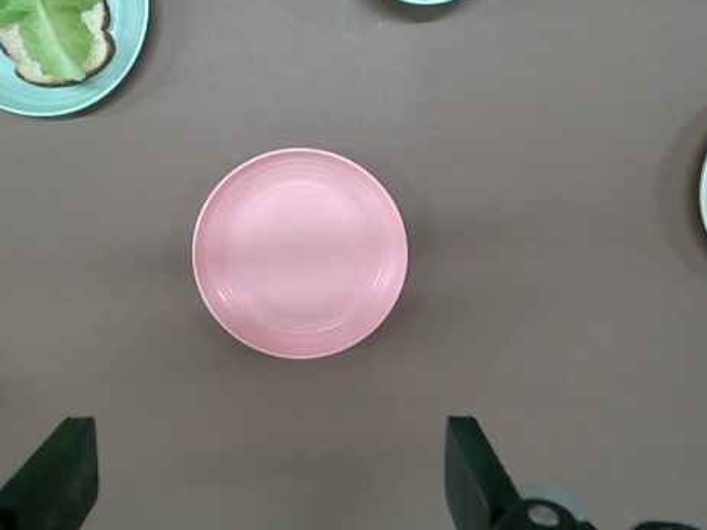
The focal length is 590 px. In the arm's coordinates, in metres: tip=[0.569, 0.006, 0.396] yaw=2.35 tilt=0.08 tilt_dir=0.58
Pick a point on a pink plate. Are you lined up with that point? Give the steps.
Pink plate: at (300, 242)
Spot straight below the gripper: (306, 200)
Gap right in the picture ≈ -0.008 m
Gap up in the picture ≈ -0.040 m
Picture right, in the arm's axes = (cos(yaw), sin(yaw)) = (cos(2.35), sin(2.35)) = (-0.703, 0.711)
Picture up, in the arm's axes = (-sin(yaw), cos(yaw)) = (-0.711, -0.703)
Move = gap right × picture right + gap up × picture up = -0.008 × (-0.703, 0.711) + (-0.040) × (-0.711, -0.703) = (0.034, 0.022) m
New position = tip + move = (0.569, 0.006) + (0.034, 0.022) = (0.603, 0.028) m
Distance to move = √(0.034² + 0.022²) = 0.040 m
Lined up (within 0.02 m)? 0.040 ≥ 0.02, so no
